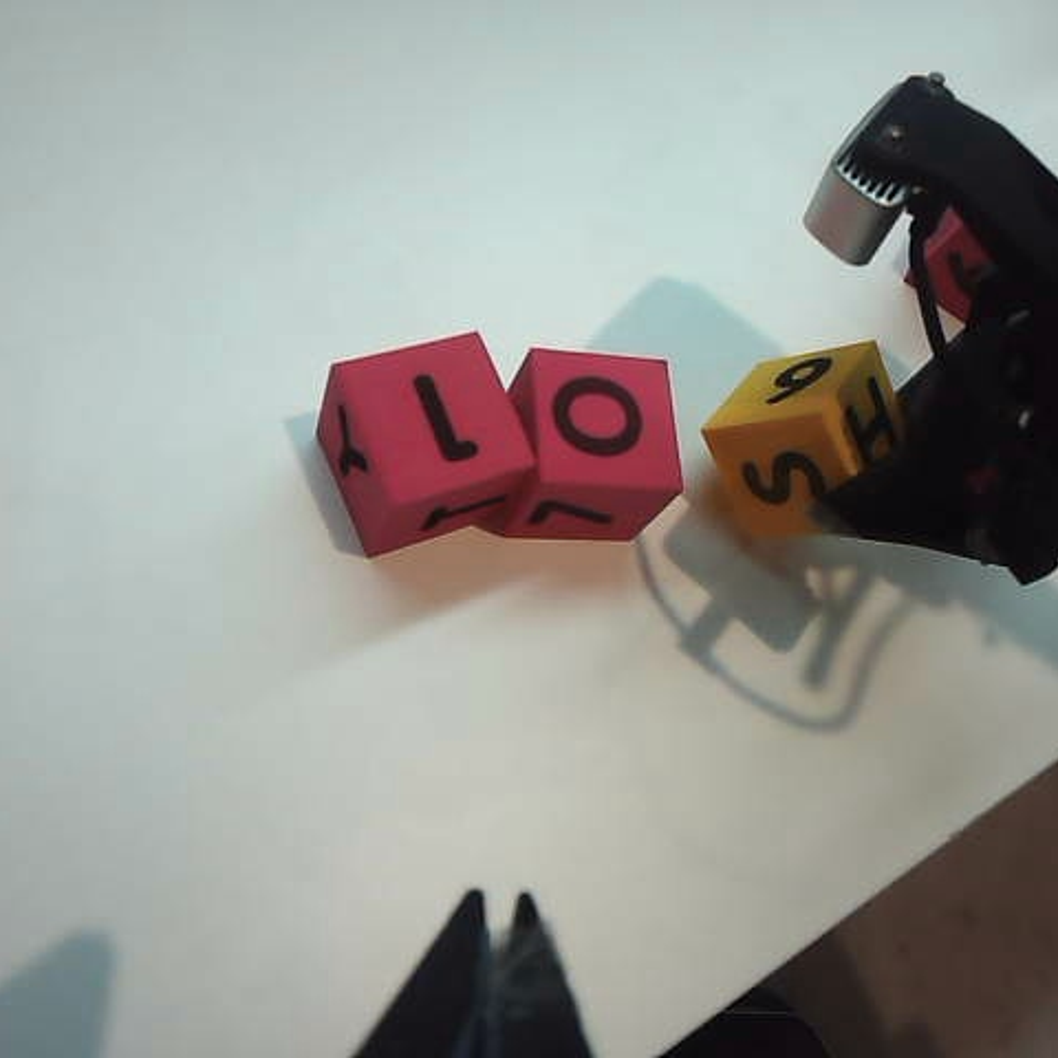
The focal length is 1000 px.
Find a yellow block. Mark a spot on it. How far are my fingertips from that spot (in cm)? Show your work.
Where the fingertips would meet: at (496, 933), depth ≈ 9.5 cm
Yellow block: at (807, 419), depth ≈ 32.6 cm
Ahead = object depth − fingertip depth = 32.6 − 9.5 = 23.1 cm
Right of the fingertips ≈ 7.9 cm
Down from the fingertips ≈ -7.4 cm
Total distance = √(ahead² + right² + down²) = √(23.1² + 7.9² + (-7.4)²) = 25.5 cm
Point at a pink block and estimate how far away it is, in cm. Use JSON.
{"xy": [422, 435], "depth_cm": 29.7}
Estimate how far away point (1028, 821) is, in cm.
127.9
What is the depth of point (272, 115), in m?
0.392
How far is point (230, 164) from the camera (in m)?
0.379
